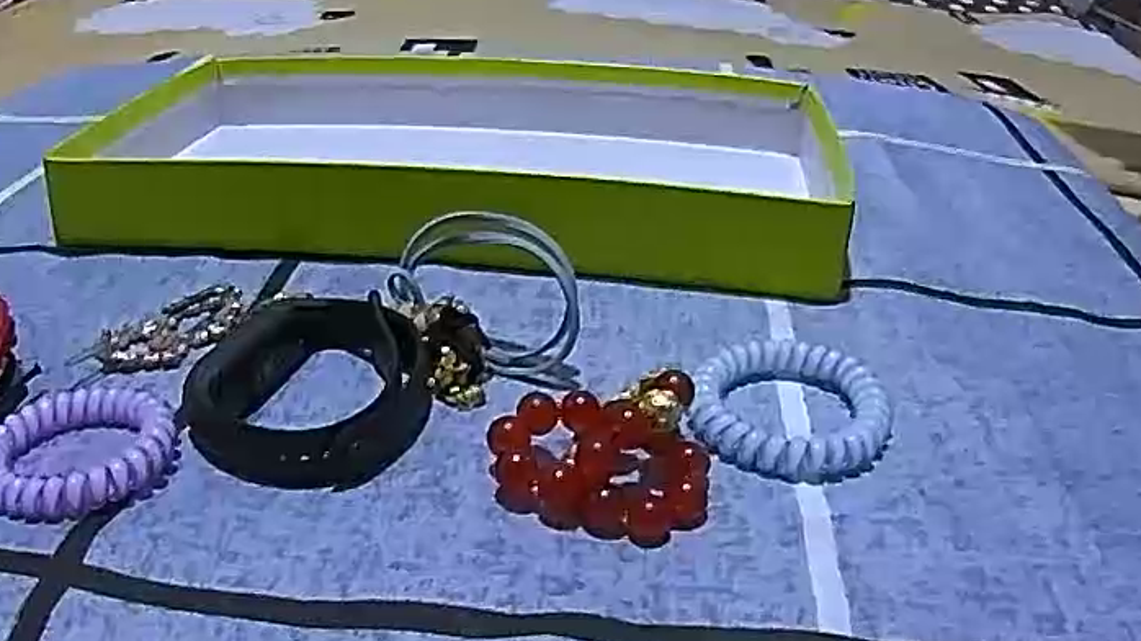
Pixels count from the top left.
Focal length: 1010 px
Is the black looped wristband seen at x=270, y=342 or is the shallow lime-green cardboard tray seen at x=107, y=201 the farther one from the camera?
For the black looped wristband seen at x=270, y=342 versus the shallow lime-green cardboard tray seen at x=107, y=201, the deeper object is the shallow lime-green cardboard tray.
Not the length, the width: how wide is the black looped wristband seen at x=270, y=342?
Edge to edge, the black looped wristband seen at x=270, y=342 spans 5.9 cm.
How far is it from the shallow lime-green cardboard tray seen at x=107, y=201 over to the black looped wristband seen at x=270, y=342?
The real-world distance between the shallow lime-green cardboard tray seen at x=107, y=201 and the black looped wristband seen at x=270, y=342 is approximately 12.1 cm.
